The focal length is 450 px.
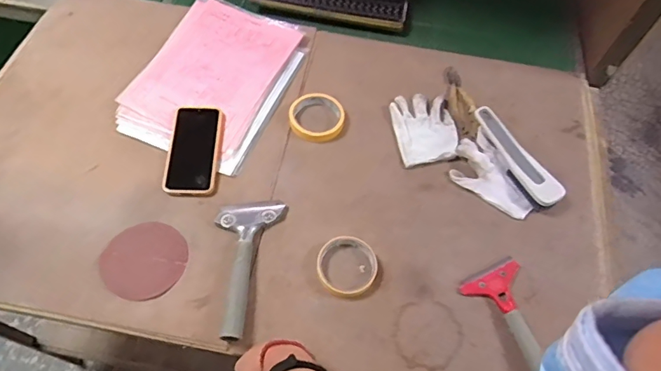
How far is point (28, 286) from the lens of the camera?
2.091ft

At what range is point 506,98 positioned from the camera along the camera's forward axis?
32.77 inches

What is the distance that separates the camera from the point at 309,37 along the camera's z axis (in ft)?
2.963

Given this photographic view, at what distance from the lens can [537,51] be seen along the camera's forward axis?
119.4 centimetres

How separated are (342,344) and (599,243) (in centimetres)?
42.2

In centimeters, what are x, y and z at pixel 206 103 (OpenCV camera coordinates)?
(-21.7, -14.3, 79.0)

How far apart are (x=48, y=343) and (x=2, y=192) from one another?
1.755ft

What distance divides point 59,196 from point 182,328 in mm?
299

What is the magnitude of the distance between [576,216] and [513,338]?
236 mm

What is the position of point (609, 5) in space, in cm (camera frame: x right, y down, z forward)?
(59.8, -38.7, 97.3)

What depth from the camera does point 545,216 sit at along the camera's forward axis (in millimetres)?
718

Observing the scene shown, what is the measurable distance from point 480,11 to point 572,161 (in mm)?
501

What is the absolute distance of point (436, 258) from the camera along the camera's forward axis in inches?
27.05

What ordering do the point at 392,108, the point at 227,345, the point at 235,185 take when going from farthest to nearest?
the point at 392,108
the point at 235,185
the point at 227,345

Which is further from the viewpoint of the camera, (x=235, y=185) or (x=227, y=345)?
(x=235, y=185)

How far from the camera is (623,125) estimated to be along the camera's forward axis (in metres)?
1.844

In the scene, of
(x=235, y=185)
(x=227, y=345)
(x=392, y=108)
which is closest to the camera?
(x=227, y=345)

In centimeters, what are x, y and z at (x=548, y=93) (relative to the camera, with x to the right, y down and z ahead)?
(40.4, -17.1, 83.9)

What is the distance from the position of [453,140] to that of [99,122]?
604 mm

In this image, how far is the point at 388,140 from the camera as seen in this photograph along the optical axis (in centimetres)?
78.4

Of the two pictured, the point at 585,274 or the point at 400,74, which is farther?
the point at 400,74

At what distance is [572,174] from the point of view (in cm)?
78.1

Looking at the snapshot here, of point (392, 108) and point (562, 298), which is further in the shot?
point (392, 108)
